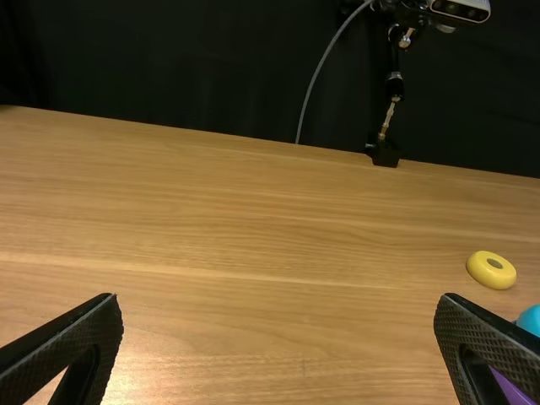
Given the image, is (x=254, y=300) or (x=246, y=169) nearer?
(x=254, y=300)

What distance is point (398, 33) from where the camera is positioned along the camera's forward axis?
49.3cm

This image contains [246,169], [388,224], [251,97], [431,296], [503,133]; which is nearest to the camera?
[431,296]

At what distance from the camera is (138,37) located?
597 mm

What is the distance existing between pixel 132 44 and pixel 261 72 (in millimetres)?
241

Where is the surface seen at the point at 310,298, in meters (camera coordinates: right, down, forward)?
(0.034, 0.090, 0.304)

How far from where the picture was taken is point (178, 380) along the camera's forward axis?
0.221 meters

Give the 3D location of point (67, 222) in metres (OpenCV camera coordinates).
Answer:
(-0.209, 0.022, 0.333)

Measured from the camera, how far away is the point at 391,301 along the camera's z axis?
318 mm

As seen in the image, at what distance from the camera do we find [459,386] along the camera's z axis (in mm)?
72

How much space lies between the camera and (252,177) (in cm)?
48.1

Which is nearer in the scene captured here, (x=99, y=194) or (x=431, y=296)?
(x=431, y=296)

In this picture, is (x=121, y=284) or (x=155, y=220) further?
(x=155, y=220)

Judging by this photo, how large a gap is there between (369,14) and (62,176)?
564 millimetres

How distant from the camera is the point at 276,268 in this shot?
330mm

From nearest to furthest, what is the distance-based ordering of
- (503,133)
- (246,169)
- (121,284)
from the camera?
1. (121,284)
2. (246,169)
3. (503,133)

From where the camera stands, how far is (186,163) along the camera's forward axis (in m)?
0.484

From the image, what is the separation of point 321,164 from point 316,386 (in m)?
0.382

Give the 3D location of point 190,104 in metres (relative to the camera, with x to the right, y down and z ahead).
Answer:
(-0.165, -0.194, 0.662)

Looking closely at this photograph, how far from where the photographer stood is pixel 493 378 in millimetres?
64

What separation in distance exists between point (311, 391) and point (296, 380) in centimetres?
1.3

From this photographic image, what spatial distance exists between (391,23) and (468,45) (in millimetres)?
242

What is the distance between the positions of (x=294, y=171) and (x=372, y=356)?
31.3cm
